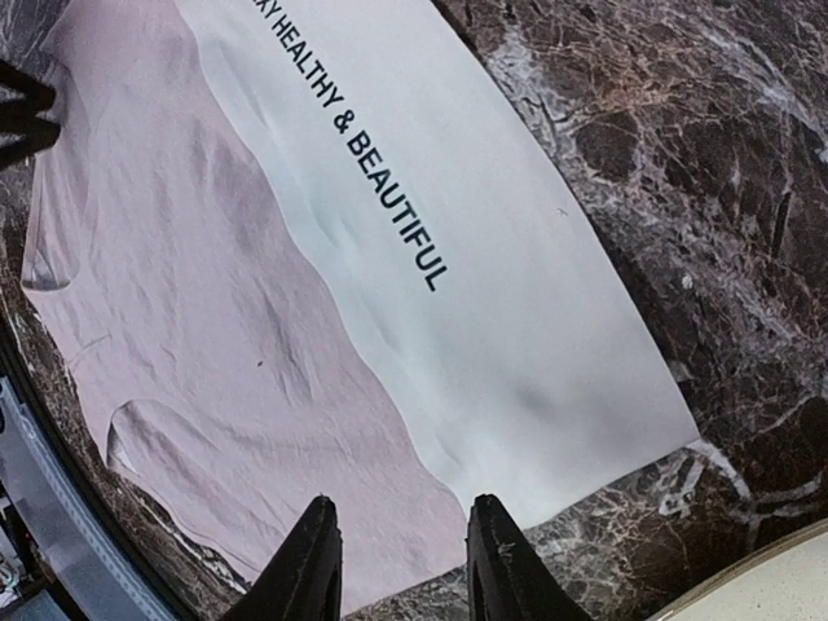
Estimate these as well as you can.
After the wrist spins the camera half a turn around its viewing axis, where would the lettered waistband at pixel (453, 259) be relative to the underwear at pixel (194, 298): right or left? Answer in JSON. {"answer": "left"}
Which way, right or left in the image, would the underwear at pixel (194, 298) be shoved if the lettered waistband at pixel (453, 259) were pushed straight into it? Answer in JSON. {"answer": "left"}
